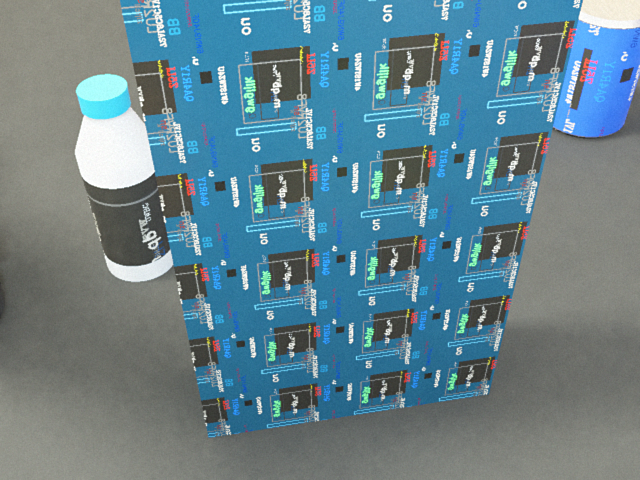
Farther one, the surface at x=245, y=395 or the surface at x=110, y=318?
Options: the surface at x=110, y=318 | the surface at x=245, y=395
the surface at x=110, y=318
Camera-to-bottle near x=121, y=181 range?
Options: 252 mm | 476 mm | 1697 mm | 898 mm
476 mm
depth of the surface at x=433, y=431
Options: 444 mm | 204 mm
444 mm
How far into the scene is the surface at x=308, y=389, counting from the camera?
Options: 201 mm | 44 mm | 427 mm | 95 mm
427 mm
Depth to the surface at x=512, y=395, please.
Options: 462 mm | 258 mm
462 mm
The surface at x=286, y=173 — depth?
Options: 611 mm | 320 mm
320 mm
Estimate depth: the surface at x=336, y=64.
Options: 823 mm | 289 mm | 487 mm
289 mm
